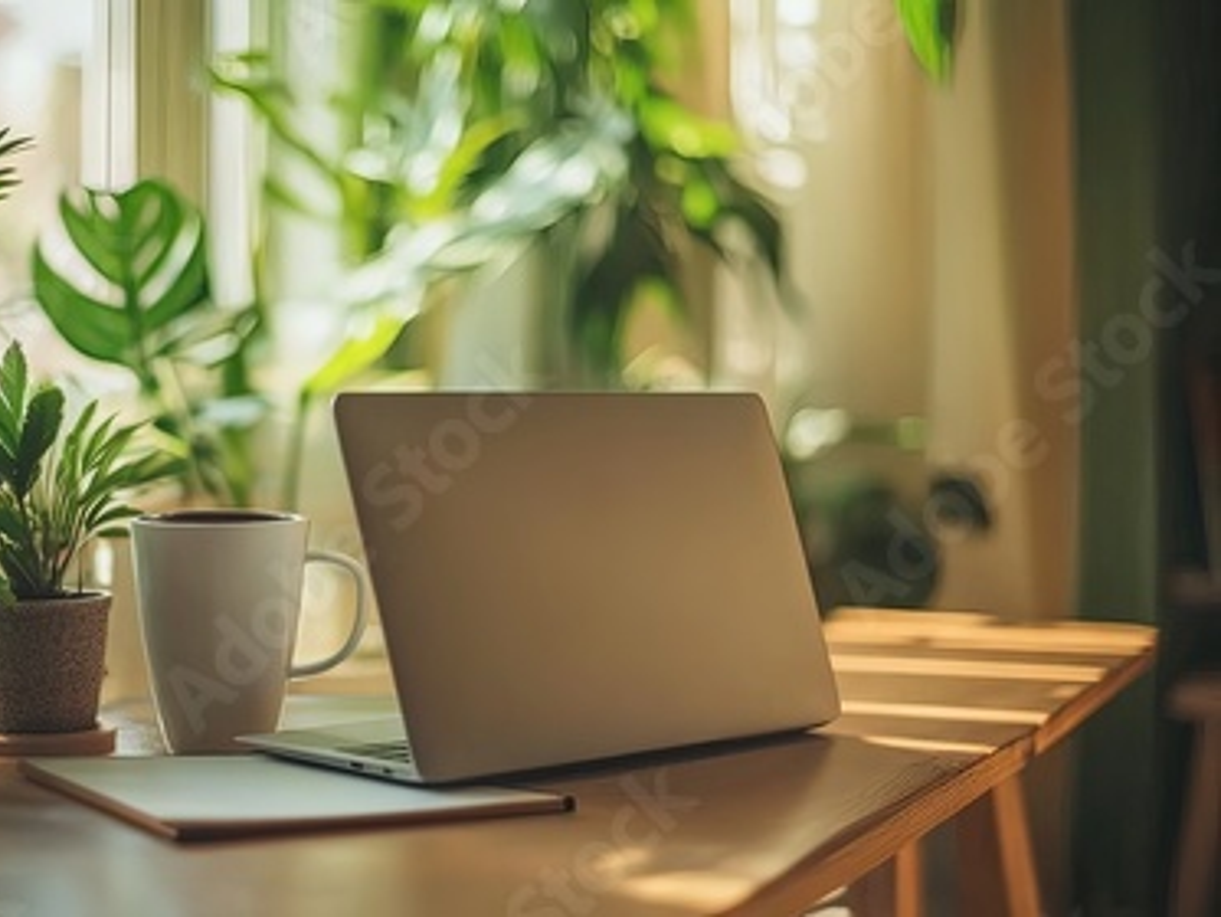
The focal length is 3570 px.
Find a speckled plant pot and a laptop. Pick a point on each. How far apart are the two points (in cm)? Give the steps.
Speckled plant pot: pixel (37, 663), depth ~ 199.8 cm
Laptop: pixel (574, 581), depth ~ 194.4 cm
Gap in the image plane ~ 30.1 cm
Depth gap = 199.8 - 194.4 = 5.4 cm
Distance = sqrt(gap in the image plane**2 + depth gap**2) = sqrt(30.1**2 + 5.4**2) = 30.6 cm
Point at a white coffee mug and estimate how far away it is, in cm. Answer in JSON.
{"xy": [227, 620], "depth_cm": 202.6}
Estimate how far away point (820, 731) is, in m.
2.08
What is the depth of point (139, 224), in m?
2.52
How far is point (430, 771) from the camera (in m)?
1.83
